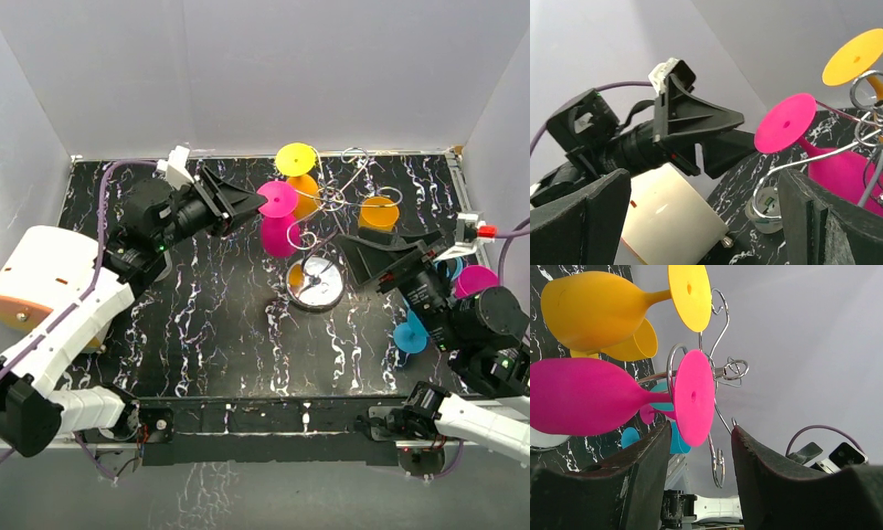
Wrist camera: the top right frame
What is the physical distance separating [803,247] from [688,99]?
26.9 centimetres

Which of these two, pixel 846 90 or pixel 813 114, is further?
pixel 846 90

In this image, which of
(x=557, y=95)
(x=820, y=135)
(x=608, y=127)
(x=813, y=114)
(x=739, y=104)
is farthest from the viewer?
(x=739, y=104)

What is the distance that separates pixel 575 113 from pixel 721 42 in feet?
2.457

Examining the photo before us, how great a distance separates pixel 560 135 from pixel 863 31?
66.3cm

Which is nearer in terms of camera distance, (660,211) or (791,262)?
(791,262)

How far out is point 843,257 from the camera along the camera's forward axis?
7.4 centimetres

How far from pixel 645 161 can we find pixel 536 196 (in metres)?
0.135

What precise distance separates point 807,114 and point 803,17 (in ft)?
1.873

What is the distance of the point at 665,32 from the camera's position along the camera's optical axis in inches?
36.42

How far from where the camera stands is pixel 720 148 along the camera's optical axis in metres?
0.366

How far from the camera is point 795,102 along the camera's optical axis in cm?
32.5

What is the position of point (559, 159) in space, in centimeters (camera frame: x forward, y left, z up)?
(77.3, 35.1, -6.5)

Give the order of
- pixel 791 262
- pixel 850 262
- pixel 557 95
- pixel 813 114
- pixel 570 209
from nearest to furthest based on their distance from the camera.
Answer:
pixel 850 262 < pixel 570 209 < pixel 791 262 < pixel 813 114 < pixel 557 95

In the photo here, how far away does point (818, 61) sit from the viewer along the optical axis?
846mm

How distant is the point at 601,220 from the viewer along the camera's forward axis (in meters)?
0.110

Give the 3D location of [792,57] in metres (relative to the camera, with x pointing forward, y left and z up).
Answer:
(0.895, -0.243, 0.212)

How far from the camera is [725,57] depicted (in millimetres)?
1037

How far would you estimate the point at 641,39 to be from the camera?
2.907 feet

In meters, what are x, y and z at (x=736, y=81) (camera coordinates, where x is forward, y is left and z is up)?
(1.061, -0.100, 0.168)

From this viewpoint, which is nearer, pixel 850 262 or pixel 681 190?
pixel 850 262

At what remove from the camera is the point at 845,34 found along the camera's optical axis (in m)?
0.743

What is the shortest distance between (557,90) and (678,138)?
1.865 feet
